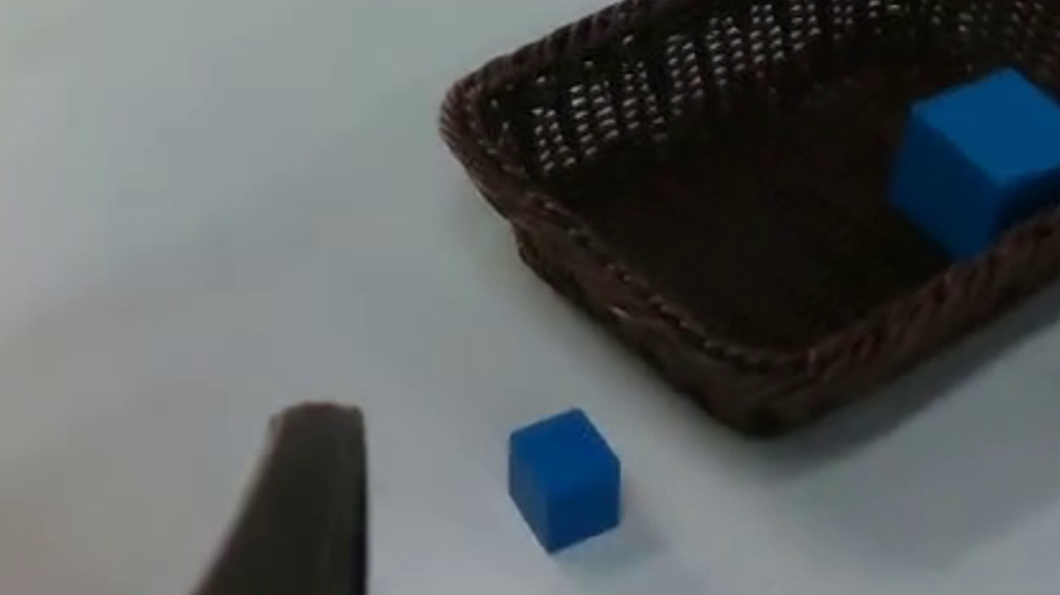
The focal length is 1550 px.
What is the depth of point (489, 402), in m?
0.575
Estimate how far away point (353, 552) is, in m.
0.093
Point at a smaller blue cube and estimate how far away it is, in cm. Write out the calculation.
Location: (565, 476)
Endpoints: (537, 419), (592, 537)
Apparent span = √((592 - 537)² + (537 - 419)²) = 130 px
Actual span ≈ 4.2 cm
Depth = focal length · actual span / apparent span = 1550 · 4.2 / 130 = 50.1 cm
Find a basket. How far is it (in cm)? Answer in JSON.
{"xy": [721, 174], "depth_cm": 65.3}
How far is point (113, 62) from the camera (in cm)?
75.8
